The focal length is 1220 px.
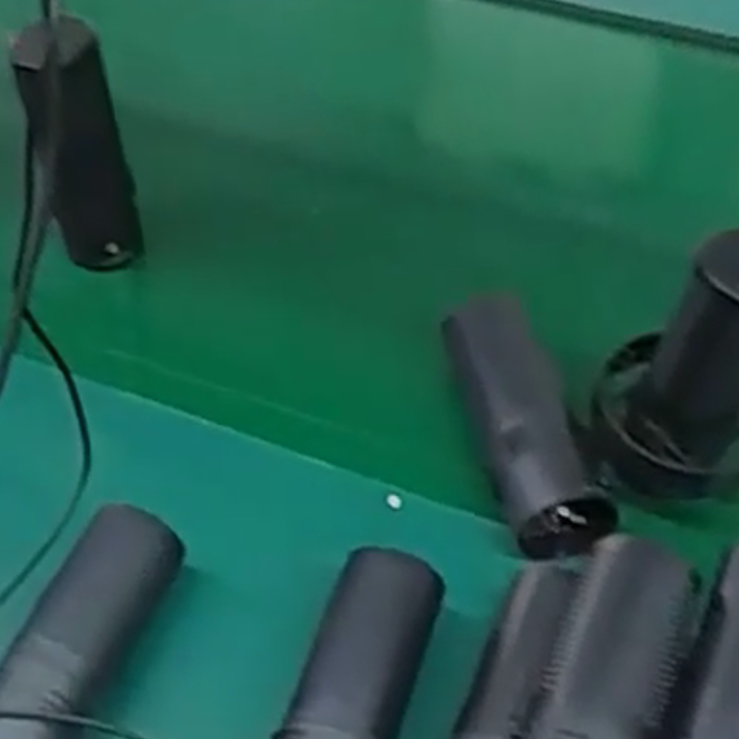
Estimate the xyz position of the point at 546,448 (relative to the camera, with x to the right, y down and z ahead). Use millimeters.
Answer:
(94, 43, 667)

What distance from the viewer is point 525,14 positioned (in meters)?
1.094

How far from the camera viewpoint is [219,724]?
61.6 centimetres

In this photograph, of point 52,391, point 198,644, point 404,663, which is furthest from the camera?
point 52,391

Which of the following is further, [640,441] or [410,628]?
[640,441]

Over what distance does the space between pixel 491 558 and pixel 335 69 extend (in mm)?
679

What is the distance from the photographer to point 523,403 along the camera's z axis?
67.8 cm

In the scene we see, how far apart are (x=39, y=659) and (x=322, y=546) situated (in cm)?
17.7

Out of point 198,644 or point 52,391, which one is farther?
point 52,391

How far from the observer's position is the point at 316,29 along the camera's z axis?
118.1cm

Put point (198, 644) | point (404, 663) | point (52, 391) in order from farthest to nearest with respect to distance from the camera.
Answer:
point (52, 391) > point (198, 644) > point (404, 663)

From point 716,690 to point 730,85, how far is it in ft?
3.182

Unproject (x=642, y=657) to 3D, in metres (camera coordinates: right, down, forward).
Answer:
(0.116, 0.124, 0.534)

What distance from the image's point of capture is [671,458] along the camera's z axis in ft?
2.197

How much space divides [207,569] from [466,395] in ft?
0.573

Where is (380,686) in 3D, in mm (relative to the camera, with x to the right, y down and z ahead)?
(5, 150, 574)

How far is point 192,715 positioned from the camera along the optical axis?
61.9 centimetres

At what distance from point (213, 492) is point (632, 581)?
24.7cm

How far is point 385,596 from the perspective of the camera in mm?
602

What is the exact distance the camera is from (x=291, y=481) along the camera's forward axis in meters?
0.704

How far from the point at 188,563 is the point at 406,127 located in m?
0.714

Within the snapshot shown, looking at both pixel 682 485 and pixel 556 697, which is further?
pixel 682 485

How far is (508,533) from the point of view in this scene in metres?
0.677
